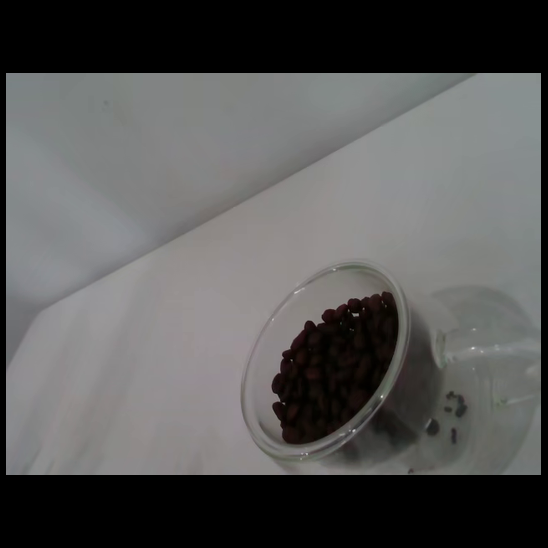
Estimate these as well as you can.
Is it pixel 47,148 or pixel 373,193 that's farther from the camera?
pixel 47,148

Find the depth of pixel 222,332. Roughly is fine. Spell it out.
four hundred one millimetres

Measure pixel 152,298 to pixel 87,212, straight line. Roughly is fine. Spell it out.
one hundred forty millimetres

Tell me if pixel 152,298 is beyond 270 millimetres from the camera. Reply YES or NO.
YES

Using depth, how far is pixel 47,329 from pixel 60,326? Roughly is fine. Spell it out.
fifty-four millimetres

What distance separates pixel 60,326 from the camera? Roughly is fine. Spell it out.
seven hundred six millimetres

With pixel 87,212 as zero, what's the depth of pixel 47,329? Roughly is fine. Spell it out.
one hundred fifty-eight millimetres

